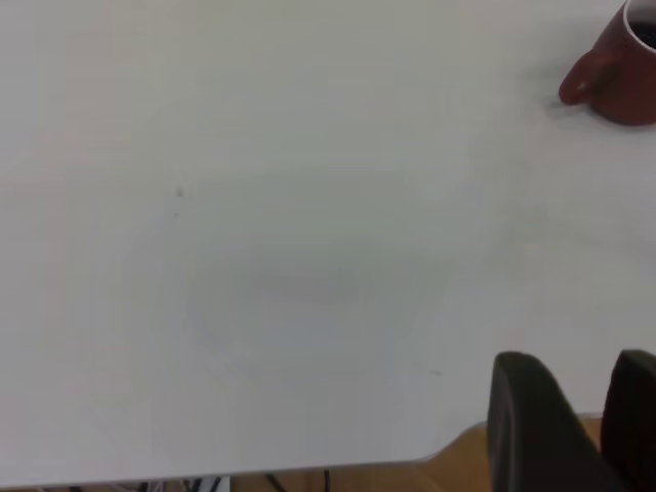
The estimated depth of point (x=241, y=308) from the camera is 49.9 centimeters.
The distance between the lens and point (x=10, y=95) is 57.9 centimeters.
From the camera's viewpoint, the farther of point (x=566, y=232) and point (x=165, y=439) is point (x=566, y=232).
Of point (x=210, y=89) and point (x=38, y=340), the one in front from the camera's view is point (x=38, y=340).
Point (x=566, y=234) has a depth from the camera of 52.9 centimeters.
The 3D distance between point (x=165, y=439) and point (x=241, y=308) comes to 11.1 centimeters.
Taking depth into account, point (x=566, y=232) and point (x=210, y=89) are 34.1 centimeters apart.
